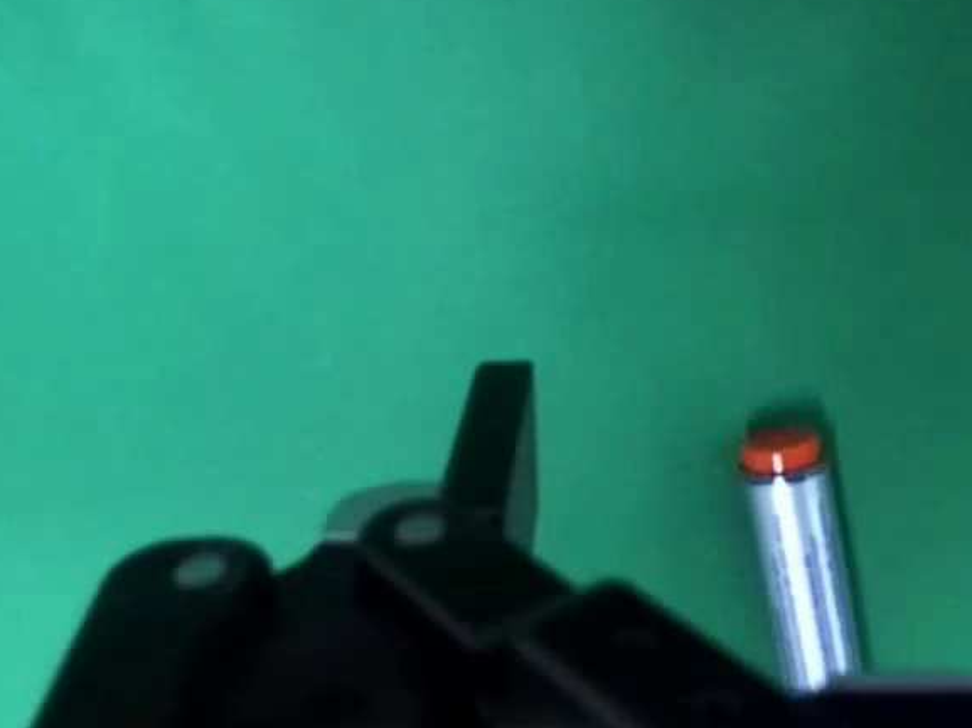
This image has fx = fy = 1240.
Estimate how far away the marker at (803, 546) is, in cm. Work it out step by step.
Actual span ≈ 1.9 cm
Edges: (759, 554), (845, 539)
Span in pixels = √((845 - 759)² + (554 - 539)²) = 87 px
Depth = focal length × actual span / span in pixels = 1240 × 1.9 / 87 = 27.1 cm
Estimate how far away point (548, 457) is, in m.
0.276
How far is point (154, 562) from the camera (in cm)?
10.6
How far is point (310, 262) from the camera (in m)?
0.271
